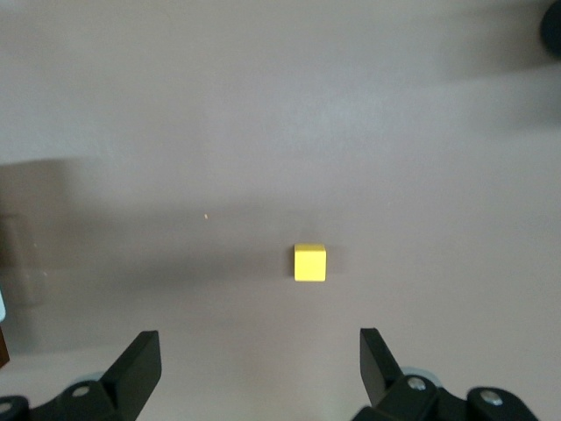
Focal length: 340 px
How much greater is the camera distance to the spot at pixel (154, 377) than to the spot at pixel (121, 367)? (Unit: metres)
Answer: 0.031
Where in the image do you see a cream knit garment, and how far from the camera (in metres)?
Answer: no cream knit garment in view
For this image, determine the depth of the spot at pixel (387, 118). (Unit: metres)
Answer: 0.542
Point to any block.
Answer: (309, 262)
